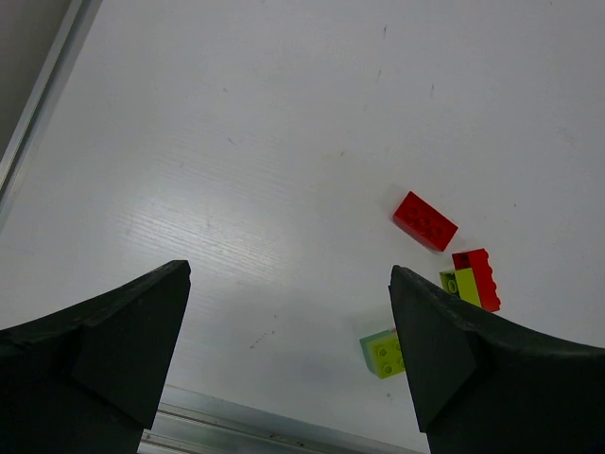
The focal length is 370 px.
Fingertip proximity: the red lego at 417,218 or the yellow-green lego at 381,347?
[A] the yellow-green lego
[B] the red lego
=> A
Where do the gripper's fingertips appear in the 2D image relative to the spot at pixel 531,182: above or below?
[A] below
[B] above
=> A
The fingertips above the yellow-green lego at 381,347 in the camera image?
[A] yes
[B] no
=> A
